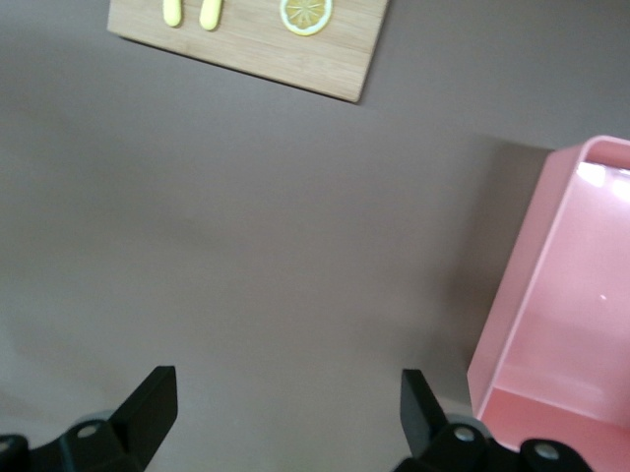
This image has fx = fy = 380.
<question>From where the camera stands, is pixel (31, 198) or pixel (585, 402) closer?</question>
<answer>pixel (585, 402)</answer>
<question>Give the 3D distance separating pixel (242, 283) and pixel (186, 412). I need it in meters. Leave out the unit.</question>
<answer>0.241</answer>
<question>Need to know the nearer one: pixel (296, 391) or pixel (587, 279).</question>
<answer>pixel (587, 279)</answer>
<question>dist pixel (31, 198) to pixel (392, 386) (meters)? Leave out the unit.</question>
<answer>0.598</answer>
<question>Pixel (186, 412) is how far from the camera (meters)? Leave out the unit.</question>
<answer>0.591</answer>
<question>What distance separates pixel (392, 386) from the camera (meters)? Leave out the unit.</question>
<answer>0.516</answer>
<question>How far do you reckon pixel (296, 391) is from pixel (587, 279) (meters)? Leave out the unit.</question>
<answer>0.400</answer>
